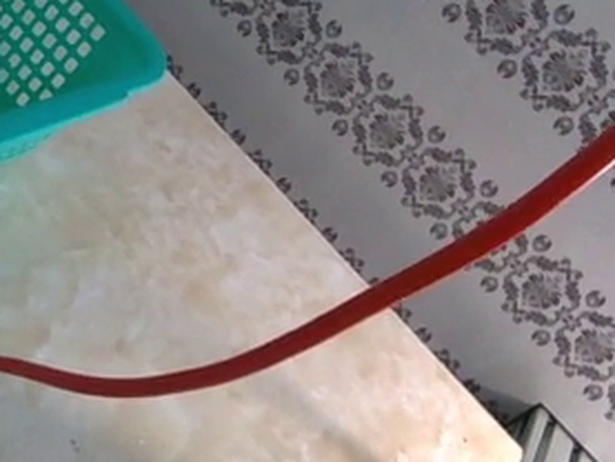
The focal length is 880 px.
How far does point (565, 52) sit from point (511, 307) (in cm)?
21.2

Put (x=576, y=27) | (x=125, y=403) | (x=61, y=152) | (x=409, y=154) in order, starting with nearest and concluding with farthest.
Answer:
(x=125, y=403)
(x=61, y=152)
(x=576, y=27)
(x=409, y=154)

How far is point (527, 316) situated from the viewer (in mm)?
739

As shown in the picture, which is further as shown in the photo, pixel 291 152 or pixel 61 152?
pixel 291 152

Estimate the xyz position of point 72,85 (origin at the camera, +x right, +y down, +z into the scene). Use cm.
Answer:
(-14.5, -9.0, 52.6)

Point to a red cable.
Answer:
[114, 387]

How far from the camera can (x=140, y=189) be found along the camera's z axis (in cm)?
59.3

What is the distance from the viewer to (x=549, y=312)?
0.730 m

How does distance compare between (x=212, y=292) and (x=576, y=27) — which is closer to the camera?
(x=212, y=292)

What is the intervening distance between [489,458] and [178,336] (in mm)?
272

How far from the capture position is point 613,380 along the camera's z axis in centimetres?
72.9

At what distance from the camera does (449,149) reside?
0.716 meters

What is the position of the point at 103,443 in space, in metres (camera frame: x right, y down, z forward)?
(-0.106, 0.110, 0.447)

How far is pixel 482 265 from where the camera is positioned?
738mm

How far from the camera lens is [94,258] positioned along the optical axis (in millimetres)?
525

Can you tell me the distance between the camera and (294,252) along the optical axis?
2.192 ft

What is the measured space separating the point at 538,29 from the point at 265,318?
0.959 feet

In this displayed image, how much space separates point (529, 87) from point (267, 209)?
0.712ft
